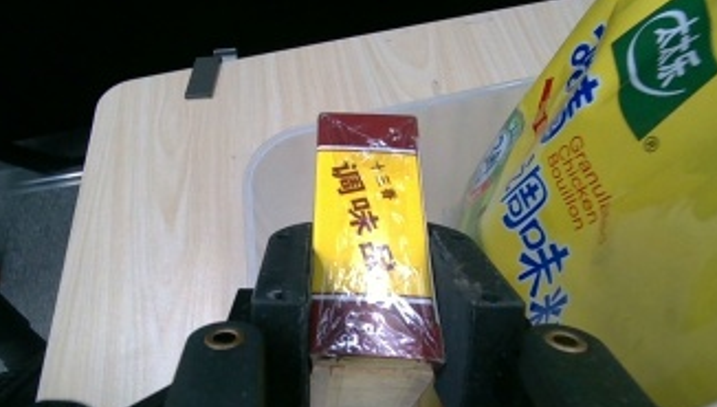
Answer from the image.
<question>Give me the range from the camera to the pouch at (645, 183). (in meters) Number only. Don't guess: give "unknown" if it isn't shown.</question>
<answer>0.104</answer>
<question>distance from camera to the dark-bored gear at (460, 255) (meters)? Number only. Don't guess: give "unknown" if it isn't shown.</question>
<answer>unknown</answer>
